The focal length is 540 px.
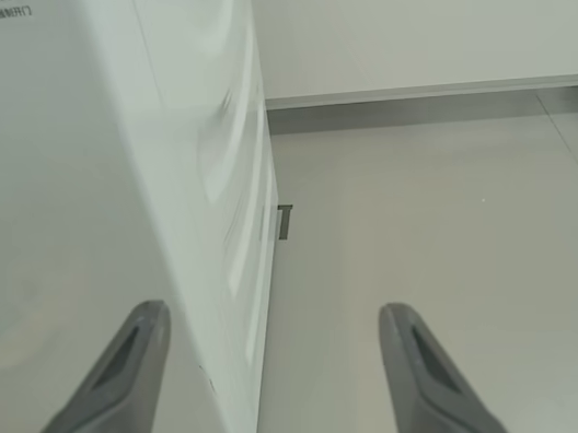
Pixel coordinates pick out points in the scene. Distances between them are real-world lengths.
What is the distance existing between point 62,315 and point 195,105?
0.460 ft

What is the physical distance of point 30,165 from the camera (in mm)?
220

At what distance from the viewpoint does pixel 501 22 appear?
76.2cm

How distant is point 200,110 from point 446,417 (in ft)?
0.91

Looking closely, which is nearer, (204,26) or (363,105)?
(204,26)

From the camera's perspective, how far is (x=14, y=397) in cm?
33.4

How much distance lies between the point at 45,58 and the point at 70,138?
0.107ft

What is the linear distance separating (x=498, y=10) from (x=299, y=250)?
1.372 ft

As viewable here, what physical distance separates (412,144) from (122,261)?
63.8cm

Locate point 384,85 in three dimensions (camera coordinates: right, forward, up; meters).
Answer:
(0.137, 0.810, 0.186)

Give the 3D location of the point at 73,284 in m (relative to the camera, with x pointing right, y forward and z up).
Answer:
(-0.108, 0.265, -0.034)

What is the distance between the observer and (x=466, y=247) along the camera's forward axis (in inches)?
25.08

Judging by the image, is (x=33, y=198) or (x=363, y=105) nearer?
(x=33, y=198)

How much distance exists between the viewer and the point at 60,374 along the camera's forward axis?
31.7 centimetres

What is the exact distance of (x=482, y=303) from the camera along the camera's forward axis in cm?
56.5

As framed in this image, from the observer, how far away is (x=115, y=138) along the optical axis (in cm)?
21.4

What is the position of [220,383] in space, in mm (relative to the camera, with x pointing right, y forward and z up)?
(-44, 341, -108)

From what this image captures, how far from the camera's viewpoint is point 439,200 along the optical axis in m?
0.71

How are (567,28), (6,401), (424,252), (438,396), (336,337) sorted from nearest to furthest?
(438,396)
(6,401)
(336,337)
(424,252)
(567,28)

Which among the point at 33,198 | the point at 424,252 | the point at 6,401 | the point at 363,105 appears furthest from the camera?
the point at 363,105

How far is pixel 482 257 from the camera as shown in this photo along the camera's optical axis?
0.62 m

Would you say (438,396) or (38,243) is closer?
(438,396)

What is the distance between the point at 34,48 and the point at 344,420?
0.40 m
